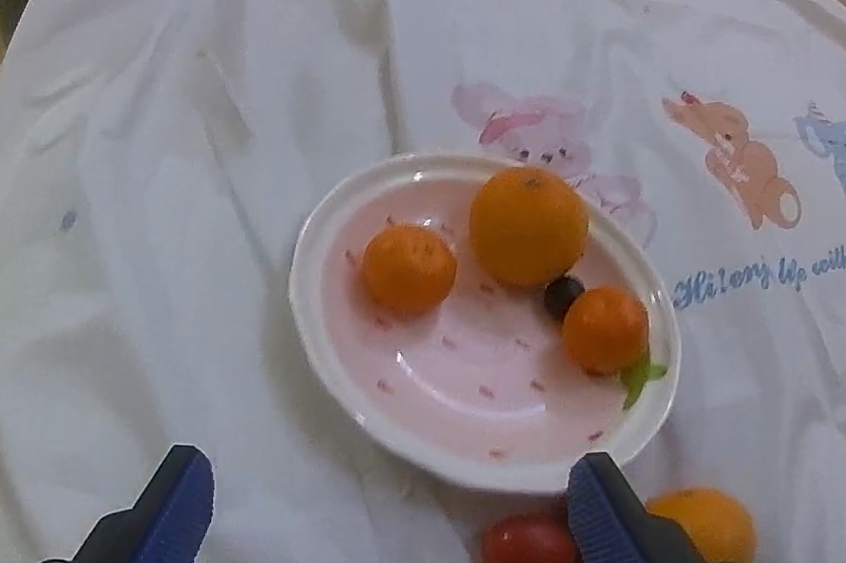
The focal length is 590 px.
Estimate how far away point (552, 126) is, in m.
0.377
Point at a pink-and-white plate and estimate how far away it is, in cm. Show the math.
Location: (472, 388)
Opposite edges: (299, 234), (666, 417)
Size in pixels = √((666 - 299)² + (417 - 234)²) = 410 px
Physical size ≈ 19.5 cm
Depth = focal length × physical size / size in pixels = 590 × 19.5 / 410 = 28.1 cm
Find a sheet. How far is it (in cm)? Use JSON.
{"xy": [243, 23], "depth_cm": 38.7}
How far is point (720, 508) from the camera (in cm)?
21.1
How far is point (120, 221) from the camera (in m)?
0.261
